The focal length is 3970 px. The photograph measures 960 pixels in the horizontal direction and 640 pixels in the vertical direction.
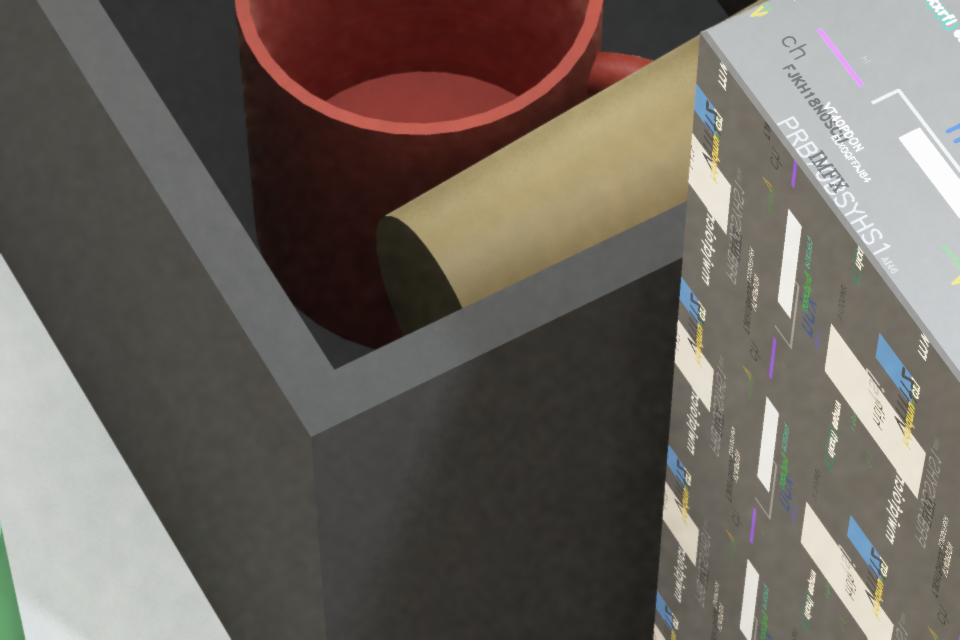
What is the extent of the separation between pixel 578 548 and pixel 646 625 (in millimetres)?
56

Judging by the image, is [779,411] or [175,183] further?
[175,183]

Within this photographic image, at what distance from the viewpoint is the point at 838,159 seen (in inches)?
25.17

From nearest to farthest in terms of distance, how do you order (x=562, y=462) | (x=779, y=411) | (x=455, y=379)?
1. (x=779, y=411)
2. (x=455, y=379)
3. (x=562, y=462)

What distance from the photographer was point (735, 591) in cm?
77.1

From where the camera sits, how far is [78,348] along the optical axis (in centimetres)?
92.2

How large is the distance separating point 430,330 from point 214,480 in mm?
108

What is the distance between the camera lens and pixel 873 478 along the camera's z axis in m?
0.67

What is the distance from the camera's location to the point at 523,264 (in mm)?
819

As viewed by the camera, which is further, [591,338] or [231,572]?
[231,572]

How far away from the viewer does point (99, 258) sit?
0.85m

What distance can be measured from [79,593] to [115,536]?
0.055 ft

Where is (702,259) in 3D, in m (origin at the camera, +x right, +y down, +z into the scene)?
(0.039, -0.011, 0.702)

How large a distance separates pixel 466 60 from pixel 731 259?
29.6 cm

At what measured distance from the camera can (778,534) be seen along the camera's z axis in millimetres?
732

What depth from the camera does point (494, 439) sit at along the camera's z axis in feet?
2.55

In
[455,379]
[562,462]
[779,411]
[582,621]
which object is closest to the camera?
[779,411]

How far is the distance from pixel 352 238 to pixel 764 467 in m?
0.21

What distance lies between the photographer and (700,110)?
67.0 centimetres

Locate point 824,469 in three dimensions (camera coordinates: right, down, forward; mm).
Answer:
(60, 26, 693)

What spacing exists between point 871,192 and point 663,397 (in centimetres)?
17.2

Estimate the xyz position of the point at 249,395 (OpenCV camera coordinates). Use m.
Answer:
(-0.045, 0.015, 0.773)
